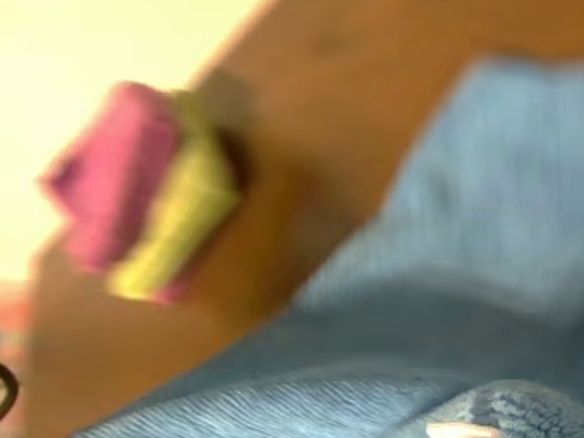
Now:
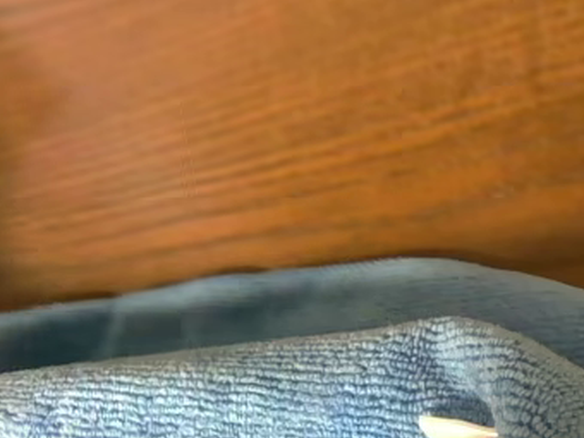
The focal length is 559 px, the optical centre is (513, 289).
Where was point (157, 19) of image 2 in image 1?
[372, 85]
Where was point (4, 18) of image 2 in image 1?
[283, 116]
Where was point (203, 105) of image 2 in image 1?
[410, 125]
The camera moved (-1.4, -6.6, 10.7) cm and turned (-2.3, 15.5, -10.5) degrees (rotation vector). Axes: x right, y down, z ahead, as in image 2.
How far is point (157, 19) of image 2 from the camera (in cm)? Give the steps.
Match in image 1: (372, 85)
Lens distortion: small
Corrected for the turn = (372, 85) rotated by (2.3, -15.5, 10.5) degrees = (241, -4)
Parallax in x = 241 - 157 = 84 px
Pixels from centre = 241 - 513 = -272 px
Depth = (focal length · move right - pixels from centre · move ahead) / parallax = (559 · (-1.4) - (-272) · 10.7) / 84 = (-782.6 - (-2910.4)) / 84 = 2127.8 / 84 = 25.3 cm
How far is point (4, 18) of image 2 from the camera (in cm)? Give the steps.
Match in image 1: (283, 116)
Lens distortion: small
Corrected for the turn = (283, 116) rotated by (2.3, -15.5, 10.5) degrees = (121, -1)
Parallax in x = 121 - 4 = 117 px
Pixels from centre = 121 - 513 = -392 px
Depth = (focal length · move right - pixels from centre · move ahead) / parallax = (559 · (-1.4) - (-392) · 10.7) / 117 = (-782.6 - (-4194.4)) / 117 = 3411.8 / 117 = 29.2 cm
